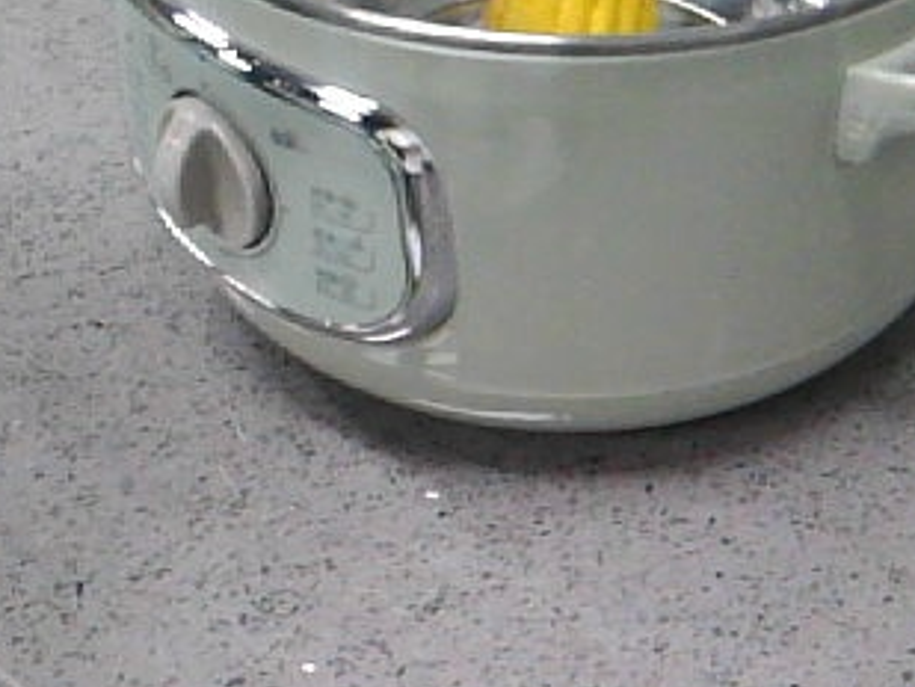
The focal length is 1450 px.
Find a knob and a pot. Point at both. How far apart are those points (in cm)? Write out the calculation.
Knob: at (208, 179), depth ≈ 35.4 cm
Pot: at (498, 229), depth ≈ 33.5 cm
Gap across the image ≈ 7.2 cm
Depth gap = 35.4 - 33.5 = 1.9 cm
Distance = √(gap across the image² + depth gap²) = √(7.2² + 1.9²) = 7.4 cm
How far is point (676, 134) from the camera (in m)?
0.319
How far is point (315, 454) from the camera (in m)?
0.410
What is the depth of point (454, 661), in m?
0.362
